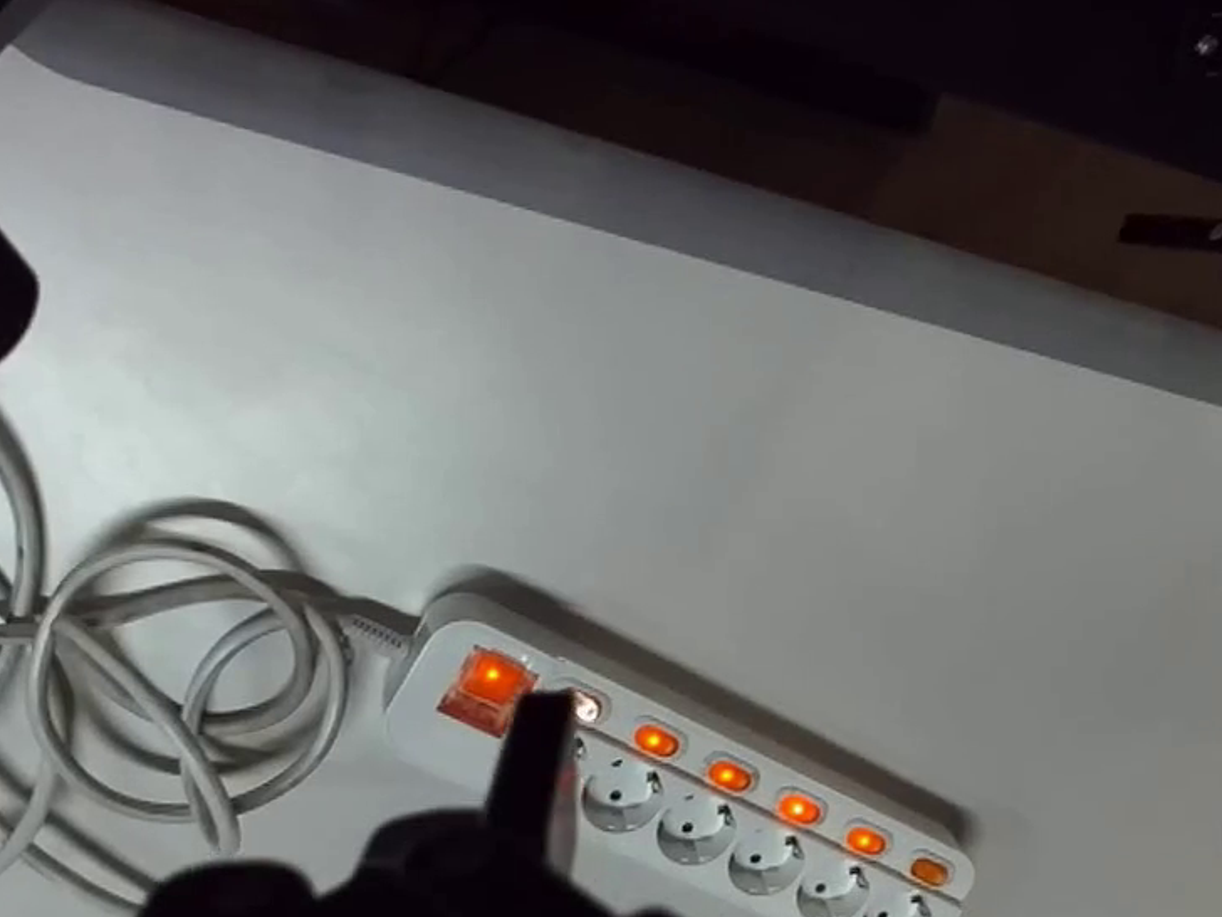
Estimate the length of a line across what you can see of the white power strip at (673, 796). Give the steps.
Physical size ≈ 8.4 cm
Opposite edges: (642, 865), (714, 710)
Size in pixels = sqrt((714 - 642)^2 + (865 - 710)^2) = 171 px
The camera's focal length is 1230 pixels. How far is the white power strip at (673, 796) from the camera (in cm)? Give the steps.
Depth = focal length * physical size / size in pixels = 1230 * 8.4 / 171 = 60.4 cm
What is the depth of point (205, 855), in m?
0.581
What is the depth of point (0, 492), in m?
0.502
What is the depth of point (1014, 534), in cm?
60.8
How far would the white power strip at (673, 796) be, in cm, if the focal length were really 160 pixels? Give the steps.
Depth = focal length * physical size / size in pixels = 160 * 8.4 / 171 = 7.9 cm
